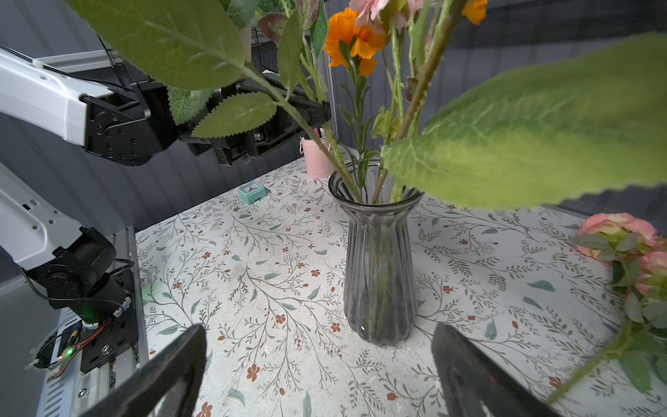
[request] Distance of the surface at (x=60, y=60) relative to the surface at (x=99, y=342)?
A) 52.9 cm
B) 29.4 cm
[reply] A)
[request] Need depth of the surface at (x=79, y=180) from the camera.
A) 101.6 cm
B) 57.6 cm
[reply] B)
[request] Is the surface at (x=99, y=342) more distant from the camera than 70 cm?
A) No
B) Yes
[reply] A)
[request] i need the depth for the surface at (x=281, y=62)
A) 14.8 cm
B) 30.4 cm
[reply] A)
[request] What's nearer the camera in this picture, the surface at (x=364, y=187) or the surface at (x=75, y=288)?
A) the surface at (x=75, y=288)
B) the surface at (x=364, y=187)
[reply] B)
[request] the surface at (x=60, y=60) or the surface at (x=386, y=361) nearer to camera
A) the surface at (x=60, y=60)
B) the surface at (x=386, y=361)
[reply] B)
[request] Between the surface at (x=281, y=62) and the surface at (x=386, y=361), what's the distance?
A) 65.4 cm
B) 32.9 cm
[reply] B)
